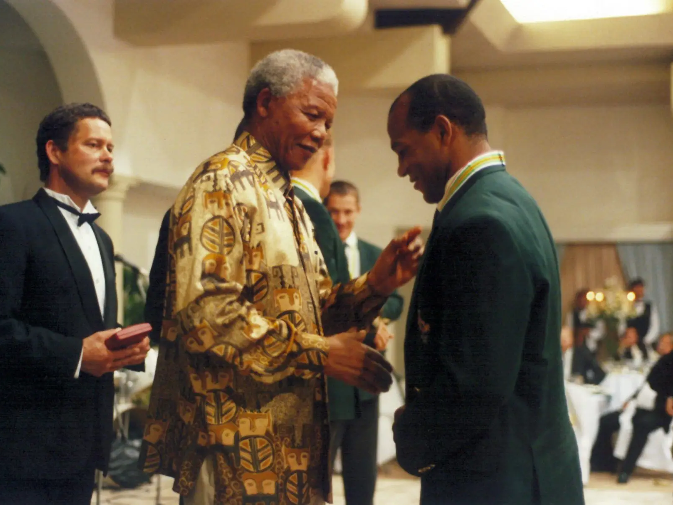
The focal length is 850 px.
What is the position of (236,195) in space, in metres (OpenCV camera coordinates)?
(-0.20, -0.11, 1.66)

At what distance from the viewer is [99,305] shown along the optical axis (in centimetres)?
219

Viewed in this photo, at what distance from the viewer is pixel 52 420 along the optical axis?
2.04 metres

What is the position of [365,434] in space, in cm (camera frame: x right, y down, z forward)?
(11, 71, 334)

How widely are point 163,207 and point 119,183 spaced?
102 centimetres

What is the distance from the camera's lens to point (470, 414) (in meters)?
1.51

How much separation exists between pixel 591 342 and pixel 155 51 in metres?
5.35

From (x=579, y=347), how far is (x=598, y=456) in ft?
3.68

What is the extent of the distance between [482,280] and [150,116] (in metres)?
4.83

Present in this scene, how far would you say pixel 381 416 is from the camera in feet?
22.2

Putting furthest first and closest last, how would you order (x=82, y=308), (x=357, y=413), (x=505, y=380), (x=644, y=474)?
(x=644, y=474), (x=357, y=413), (x=82, y=308), (x=505, y=380)

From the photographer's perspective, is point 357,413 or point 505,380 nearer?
point 505,380

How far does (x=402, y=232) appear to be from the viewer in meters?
9.34

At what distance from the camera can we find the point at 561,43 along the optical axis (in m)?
8.22

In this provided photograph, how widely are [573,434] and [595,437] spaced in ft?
17.9

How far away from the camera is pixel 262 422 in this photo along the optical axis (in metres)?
1.71

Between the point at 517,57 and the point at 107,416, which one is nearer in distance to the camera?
the point at 107,416

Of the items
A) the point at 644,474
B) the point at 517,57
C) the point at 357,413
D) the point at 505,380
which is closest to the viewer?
the point at 505,380

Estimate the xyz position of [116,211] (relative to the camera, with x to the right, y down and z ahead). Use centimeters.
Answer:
(-148, -27, 572)

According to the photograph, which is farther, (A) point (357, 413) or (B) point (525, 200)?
(A) point (357, 413)

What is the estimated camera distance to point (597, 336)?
8904 millimetres

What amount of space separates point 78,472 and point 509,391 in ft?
3.68

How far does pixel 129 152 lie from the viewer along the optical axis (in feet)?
18.8
